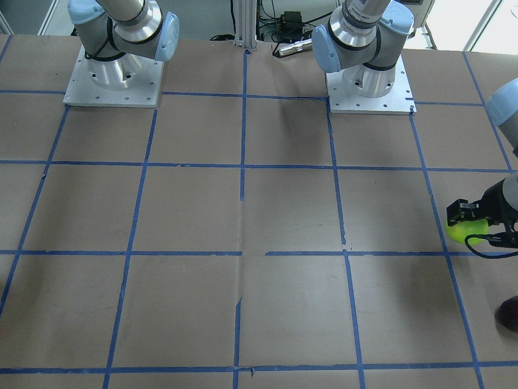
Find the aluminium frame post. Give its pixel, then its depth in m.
(245, 36), 1.158 m
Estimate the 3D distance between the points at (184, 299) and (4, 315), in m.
0.363
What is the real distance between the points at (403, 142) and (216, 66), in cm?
59.8
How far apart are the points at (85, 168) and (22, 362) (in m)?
0.452
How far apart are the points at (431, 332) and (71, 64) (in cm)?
119.5
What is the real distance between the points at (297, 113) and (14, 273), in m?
0.790
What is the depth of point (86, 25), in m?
0.902
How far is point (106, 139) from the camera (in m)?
0.991
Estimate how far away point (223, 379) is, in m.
0.723
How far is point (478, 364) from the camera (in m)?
0.757
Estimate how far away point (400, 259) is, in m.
0.866
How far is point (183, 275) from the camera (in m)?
0.823
